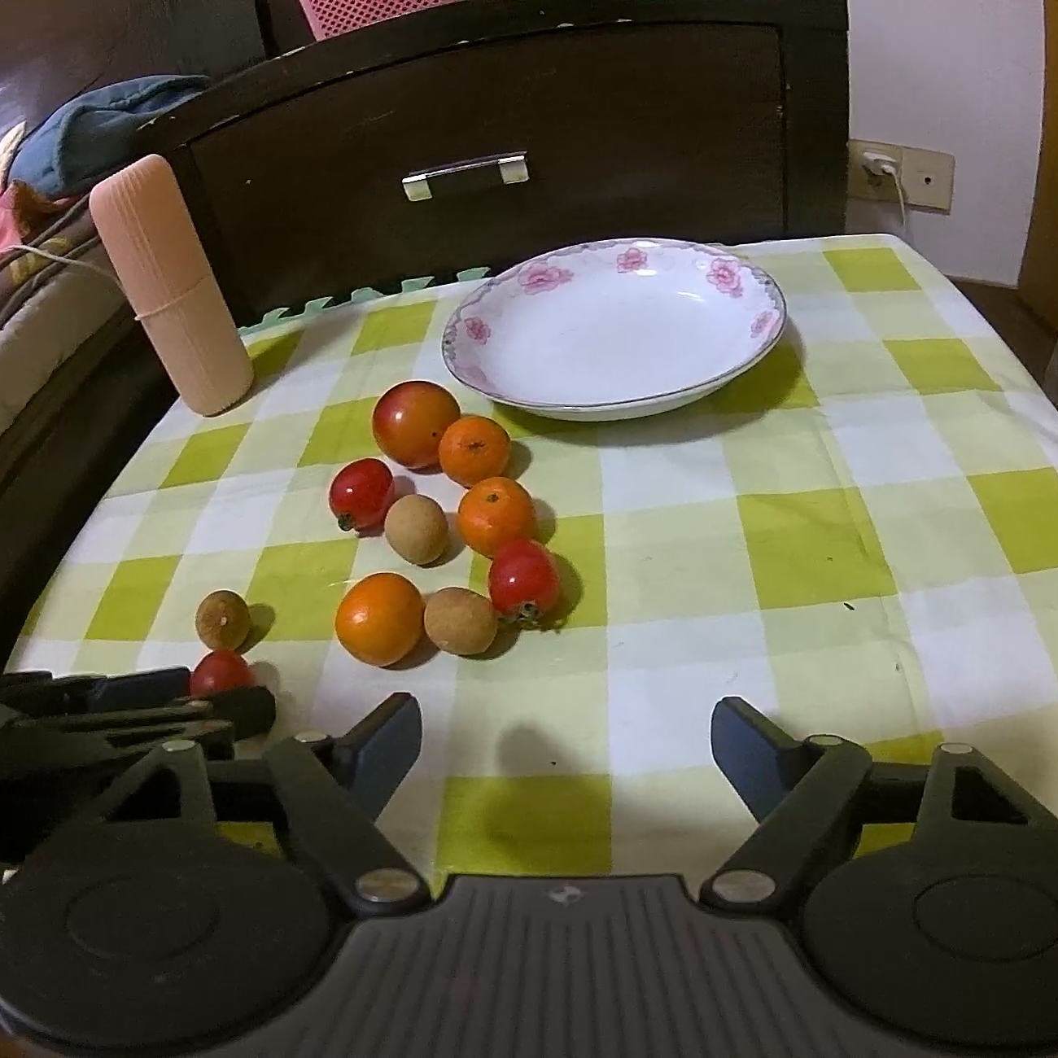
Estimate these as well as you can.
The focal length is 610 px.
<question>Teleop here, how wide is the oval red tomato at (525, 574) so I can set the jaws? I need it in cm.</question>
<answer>2.6 cm or so.</answer>
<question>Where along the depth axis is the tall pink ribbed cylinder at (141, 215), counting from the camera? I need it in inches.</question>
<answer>It's 9.7 in away.</answer>
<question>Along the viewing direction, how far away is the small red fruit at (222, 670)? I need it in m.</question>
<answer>Around 0.205 m.</answer>
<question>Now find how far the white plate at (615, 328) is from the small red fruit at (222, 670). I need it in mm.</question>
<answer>I get 273 mm.</answer>
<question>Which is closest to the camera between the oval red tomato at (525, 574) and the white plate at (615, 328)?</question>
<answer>The oval red tomato is the nearer one.</answer>
